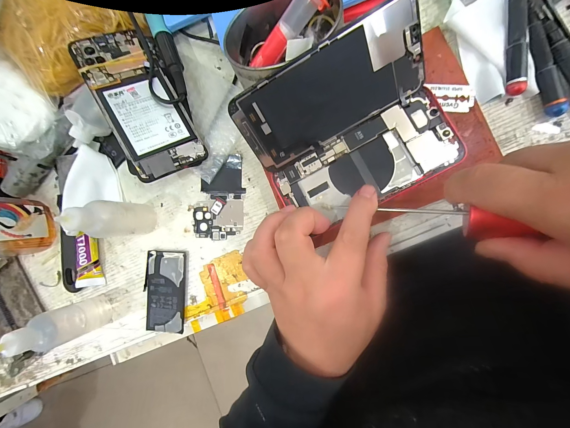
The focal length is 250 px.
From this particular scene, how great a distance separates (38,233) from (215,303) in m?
0.222

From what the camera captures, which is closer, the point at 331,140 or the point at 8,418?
the point at 331,140

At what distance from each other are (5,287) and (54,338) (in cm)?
14.8

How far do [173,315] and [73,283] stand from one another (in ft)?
0.419

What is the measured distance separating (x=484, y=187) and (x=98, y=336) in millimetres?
393

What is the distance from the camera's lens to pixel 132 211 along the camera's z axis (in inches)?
9.70

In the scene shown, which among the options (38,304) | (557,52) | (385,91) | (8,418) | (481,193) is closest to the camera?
(481,193)

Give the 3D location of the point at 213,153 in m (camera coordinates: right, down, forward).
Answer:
(-0.076, -0.065, 0.265)

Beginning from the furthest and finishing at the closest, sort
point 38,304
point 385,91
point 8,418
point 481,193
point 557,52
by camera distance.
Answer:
point 8,418 → point 38,304 → point 557,52 → point 385,91 → point 481,193

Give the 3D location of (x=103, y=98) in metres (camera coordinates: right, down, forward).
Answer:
(-0.174, -0.110, 0.239)

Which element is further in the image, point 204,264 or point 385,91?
point 204,264

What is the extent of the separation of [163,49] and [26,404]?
171.0 centimetres

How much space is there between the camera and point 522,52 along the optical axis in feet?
0.693

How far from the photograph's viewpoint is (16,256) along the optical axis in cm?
30.9

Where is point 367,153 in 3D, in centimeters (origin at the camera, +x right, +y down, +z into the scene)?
(7.0, -5.1, 21.1)

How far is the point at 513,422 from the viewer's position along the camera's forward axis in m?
0.175

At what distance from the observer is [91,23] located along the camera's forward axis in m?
0.246

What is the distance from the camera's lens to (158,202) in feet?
0.923

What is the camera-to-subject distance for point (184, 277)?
270mm

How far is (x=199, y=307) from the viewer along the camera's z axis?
27.0cm

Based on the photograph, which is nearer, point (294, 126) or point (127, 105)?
point (294, 126)

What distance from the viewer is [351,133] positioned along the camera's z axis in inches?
8.21

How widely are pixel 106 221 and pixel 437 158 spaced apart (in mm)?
283
